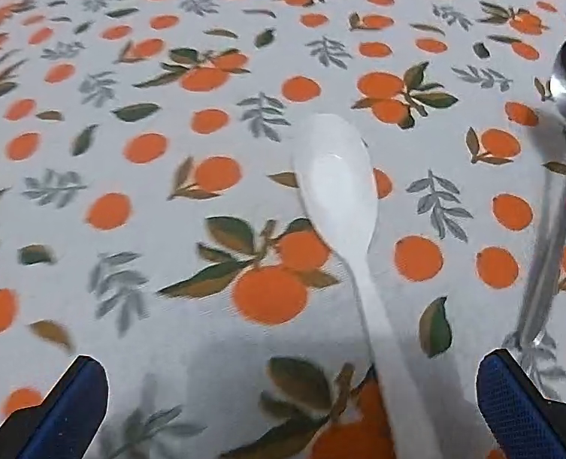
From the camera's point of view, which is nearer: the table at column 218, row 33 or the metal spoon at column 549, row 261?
That would be the metal spoon.
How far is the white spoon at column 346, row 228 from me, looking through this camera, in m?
Its depth is about 0.185 meters.
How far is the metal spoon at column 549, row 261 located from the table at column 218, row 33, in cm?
Best guess: 23.8 centimeters.
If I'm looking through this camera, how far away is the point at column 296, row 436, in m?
I'd say 0.141 meters.
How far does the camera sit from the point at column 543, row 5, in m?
Around 0.320 meters.
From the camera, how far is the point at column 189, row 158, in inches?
Estimated at 8.4 inches.
